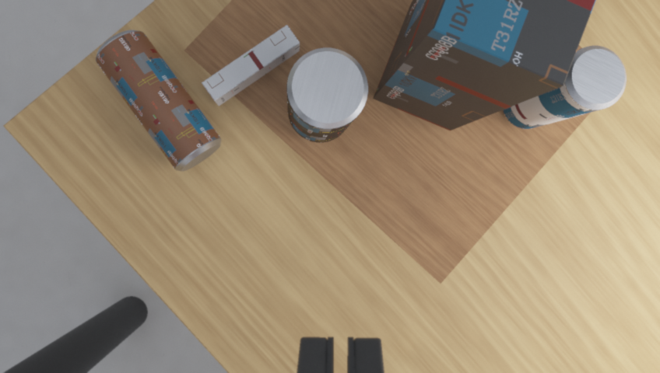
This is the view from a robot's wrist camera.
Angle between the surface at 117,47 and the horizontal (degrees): 0
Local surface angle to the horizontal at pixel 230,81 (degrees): 0
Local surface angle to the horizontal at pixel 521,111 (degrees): 90
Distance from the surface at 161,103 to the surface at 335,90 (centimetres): 17
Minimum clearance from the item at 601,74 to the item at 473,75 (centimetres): 4
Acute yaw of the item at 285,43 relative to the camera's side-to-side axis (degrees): 35
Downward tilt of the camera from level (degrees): 86
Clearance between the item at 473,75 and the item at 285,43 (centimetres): 9
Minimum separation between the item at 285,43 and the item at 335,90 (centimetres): 3
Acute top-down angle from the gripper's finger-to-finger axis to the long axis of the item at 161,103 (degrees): 54
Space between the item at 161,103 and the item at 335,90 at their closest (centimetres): 7
